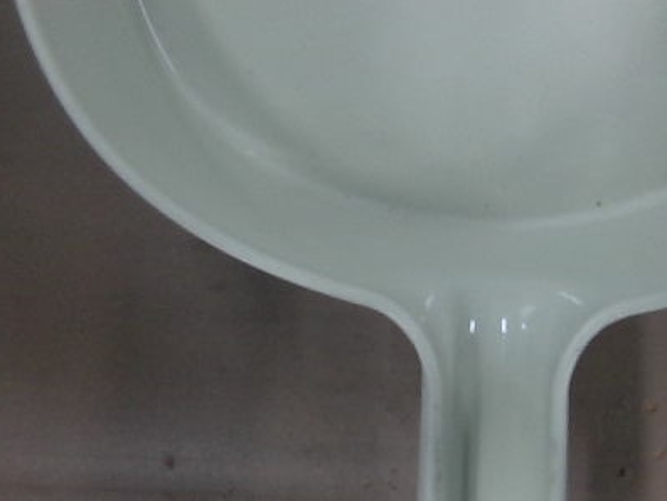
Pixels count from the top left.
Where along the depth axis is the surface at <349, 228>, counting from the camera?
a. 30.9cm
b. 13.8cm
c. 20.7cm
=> c. 20.7cm
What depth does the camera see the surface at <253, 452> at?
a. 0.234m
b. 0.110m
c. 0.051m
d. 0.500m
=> a. 0.234m
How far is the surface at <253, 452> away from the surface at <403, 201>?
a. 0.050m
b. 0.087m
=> b. 0.087m
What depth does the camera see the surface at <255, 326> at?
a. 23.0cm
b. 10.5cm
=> a. 23.0cm
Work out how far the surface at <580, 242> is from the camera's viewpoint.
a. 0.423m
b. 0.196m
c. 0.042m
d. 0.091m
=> b. 0.196m
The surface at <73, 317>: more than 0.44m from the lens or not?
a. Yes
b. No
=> b. No
